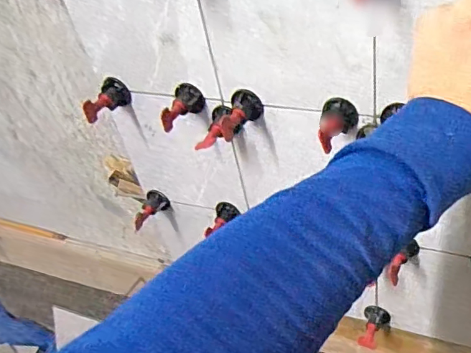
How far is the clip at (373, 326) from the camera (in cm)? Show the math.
Edge pixels: (379, 306), (370, 349)
Actual size: about 5.3 cm
Apparent size = sqrt((379 - 370)^2 + (349 - 306)^2) = 44 px
Focal length: about 480 px
Depth = focal length * actual size / apparent size = 480 * 5.3 / 44 = 57.8 cm
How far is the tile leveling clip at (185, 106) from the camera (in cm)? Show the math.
Edge pixels: (160, 120), (203, 95)
Actual size: about 4.7 cm
Apparent size = sqrt((203 - 160)^2 + (120 - 95)^2) = 50 px
Depth = focal length * actual size / apparent size = 480 * 4.7 / 50 = 45.1 cm
